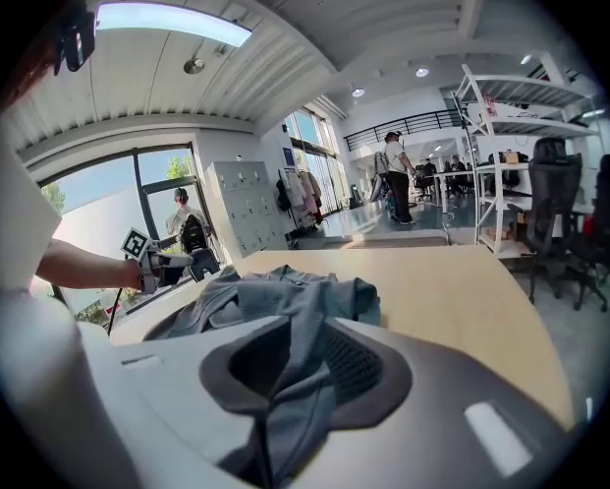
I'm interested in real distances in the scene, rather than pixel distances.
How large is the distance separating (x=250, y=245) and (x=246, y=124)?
241.6 centimetres

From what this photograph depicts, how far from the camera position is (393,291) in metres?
0.258

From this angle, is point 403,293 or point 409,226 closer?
point 403,293

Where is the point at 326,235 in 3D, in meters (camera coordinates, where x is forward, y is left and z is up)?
(2.808, -0.413, 0.169)

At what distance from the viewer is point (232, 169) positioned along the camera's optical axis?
1.859 meters

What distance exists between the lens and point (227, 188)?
1.811m

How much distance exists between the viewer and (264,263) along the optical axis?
63.7cm

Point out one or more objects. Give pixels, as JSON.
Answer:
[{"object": "shirt", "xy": [285, 289]}]

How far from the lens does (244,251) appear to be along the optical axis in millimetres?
1995

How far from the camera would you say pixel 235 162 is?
6.196 ft

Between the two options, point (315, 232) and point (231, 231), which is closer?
point (231, 231)

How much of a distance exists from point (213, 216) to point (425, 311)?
8.542 feet

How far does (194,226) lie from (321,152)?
5222 mm

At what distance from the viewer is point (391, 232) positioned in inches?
79.31

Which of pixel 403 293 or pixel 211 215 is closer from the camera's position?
pixel 403 293

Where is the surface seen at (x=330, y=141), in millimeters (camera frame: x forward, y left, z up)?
(5735, -1123, 4558)

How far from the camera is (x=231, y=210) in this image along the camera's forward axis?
1.859 metres

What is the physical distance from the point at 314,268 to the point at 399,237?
2005mm
